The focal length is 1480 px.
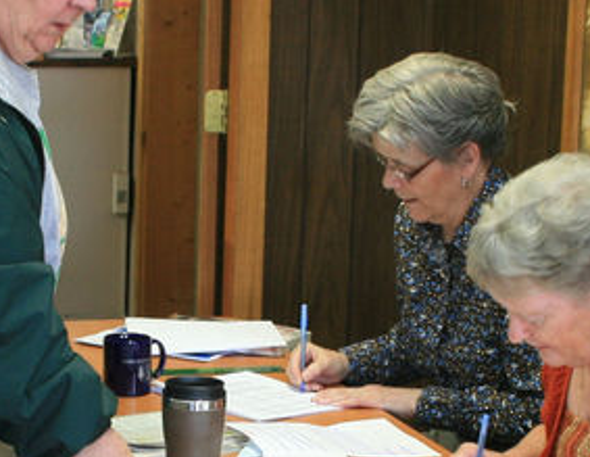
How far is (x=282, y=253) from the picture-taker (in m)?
4.12

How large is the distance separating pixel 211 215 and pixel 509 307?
2.23m

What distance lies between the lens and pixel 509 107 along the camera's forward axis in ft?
9.10

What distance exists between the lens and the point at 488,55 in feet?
12.9

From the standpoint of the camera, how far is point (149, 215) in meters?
6.02

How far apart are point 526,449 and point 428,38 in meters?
2.02

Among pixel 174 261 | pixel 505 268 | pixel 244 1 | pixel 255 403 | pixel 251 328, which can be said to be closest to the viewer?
pixel 505 268

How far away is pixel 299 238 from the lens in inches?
163

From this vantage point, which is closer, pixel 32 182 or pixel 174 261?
pixel 32 182

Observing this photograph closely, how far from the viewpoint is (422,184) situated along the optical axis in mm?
2717

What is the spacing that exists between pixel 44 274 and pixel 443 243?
1080mm

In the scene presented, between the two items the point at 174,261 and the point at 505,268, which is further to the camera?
the point at 174,261

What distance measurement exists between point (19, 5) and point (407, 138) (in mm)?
867

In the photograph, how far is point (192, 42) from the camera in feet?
19.7

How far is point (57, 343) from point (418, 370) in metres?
1.11

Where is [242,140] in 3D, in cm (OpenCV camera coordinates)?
(-14, -24, 405)

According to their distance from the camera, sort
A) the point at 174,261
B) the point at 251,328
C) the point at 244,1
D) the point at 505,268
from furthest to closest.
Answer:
the point at 174,261 > the point at 244,1 > the point at 251,328 > the point at 505,268

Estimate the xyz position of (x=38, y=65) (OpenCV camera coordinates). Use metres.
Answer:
(-1.06, -0.67, 6.09)

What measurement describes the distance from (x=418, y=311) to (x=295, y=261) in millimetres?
1321

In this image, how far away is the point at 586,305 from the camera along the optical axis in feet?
6.50

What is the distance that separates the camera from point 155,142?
6006 mm

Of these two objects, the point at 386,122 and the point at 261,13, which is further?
the point at 261,13

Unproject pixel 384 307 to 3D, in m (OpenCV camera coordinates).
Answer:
(0.25, 0.22, 4.20)
